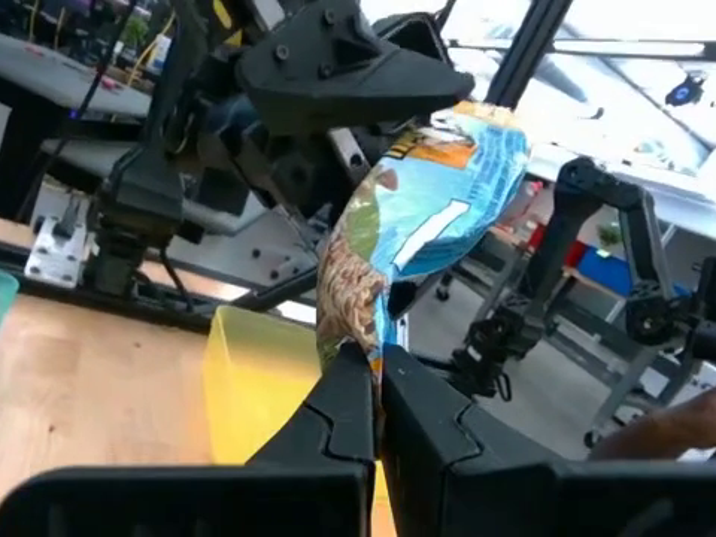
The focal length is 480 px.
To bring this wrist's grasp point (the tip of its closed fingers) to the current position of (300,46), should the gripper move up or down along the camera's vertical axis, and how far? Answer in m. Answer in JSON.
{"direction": "up", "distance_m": 0.095}

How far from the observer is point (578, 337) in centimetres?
395.0

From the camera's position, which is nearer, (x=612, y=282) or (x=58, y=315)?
(x=58, y=315)

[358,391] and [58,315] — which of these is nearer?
[358,391]

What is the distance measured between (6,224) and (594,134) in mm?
4878

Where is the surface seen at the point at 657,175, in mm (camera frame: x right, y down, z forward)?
(2625, -822, 4458)

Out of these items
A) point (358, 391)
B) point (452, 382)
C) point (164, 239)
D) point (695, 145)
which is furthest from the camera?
point (695, 145)

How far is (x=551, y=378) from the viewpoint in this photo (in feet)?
13.38

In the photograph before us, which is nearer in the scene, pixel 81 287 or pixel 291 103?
pixel 291 103

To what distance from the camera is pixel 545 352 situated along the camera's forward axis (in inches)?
183.23

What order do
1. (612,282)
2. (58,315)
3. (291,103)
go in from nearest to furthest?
(291,103) < (58,315) < (612,282)

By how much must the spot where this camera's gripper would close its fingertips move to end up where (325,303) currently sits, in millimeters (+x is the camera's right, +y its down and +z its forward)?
(-9, -12, 3)

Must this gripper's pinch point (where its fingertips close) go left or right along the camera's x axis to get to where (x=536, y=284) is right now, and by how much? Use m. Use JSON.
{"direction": "right", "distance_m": 0.270}

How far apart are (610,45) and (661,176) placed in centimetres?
122.7

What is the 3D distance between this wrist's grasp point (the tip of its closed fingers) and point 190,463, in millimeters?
326

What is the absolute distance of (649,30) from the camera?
400.1cm

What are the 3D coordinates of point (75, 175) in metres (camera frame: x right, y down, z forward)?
(-0.466, -0.154, 0.758)

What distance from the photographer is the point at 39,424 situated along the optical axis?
33.3cm

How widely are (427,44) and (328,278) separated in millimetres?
167

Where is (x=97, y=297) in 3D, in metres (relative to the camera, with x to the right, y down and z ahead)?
(-0.278, 0.031, 0.492)

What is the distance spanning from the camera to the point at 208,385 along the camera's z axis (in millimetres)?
457

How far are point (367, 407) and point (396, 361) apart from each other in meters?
0.02

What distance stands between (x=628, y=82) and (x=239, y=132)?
505.0 cm

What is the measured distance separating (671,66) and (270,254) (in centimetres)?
369.3

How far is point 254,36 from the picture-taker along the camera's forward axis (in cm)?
17.8

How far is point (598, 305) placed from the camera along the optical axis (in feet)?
12.77

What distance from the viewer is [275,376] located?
55.4 centimetres
